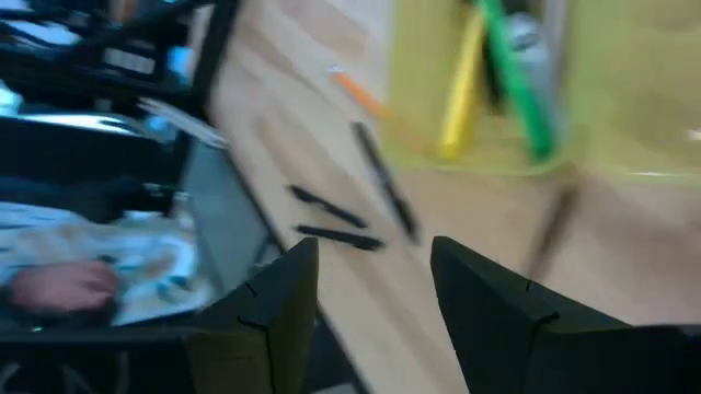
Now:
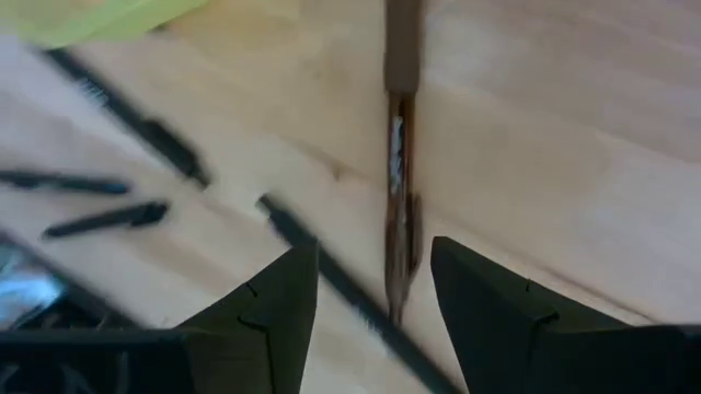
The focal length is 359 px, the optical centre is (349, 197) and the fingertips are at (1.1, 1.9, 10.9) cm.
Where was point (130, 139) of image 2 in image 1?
[383, 203]
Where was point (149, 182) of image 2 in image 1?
[380, 228]
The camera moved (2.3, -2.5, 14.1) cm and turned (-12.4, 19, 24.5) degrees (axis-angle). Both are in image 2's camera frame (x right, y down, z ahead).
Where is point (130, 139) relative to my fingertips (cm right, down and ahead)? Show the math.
Match in image 1: (383, 203)
Lens distortion: small
Without the rotation = (383, 203) rotated by (12.4, -19, -24.5) degrees = (247, 136)
Shift in x = 247 - 130 = 117 px
Pixels from centre = 247 - 349 = -102 px
Depth = (focal length * move right - pixels from centre * move ahead) / shift = (359 * 2.3 - (-102) * 14.1) / 117 = (825.7 - (-1438.2)) / 117 = 2263.9 / 117 = 19.3 cm
Right of the camera ~ -11.9 cm
Down from the camera ~ -3.2 cm
Offset = (right, down, depth) - fingertips = (-11.9, -3.2, 19.3) - (1.1, 1.9, 10.9) = (-13.0, -5.1, 8.4) cm
Between the fingers? no
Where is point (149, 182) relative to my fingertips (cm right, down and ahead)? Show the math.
Match in image 1: (380, 228)
Lens distortion: small
Without the rotation = (380, 228) rotated by (12.4, -19, -24.5) degrees = (256, 161)
Shift in x = 256 - 149 = 107 px
Pixels from centre = 256 - 349 = -93 px
Depth = (focal length * move right - pixels from centre * move ahead) / shift = (359 * 2.3 - (-93) * 14.1) / 107 = (825.7 - (-1311.3)) / 107 = 2137 / 107 = 20.0 cm
Right of the camera ~ -11.3 cm
Down from the camera ~ -0.9 cm
Offset = (right, down, depth) - fingertips = (-11.3, -0.9, 20.0) - (1.1, 1.9, 10.9) = (-12.4, -2.8, 9.1) cm
Between the fingers? no
